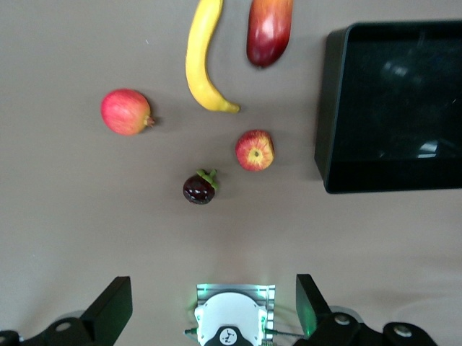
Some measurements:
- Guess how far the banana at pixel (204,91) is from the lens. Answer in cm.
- The banana at pixel (204,91) sits about 45.9 centimetres away.
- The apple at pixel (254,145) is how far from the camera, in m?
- Somewhere near 0.471 metres.
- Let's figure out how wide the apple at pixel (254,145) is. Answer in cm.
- Roughly 6.5 centimetres.
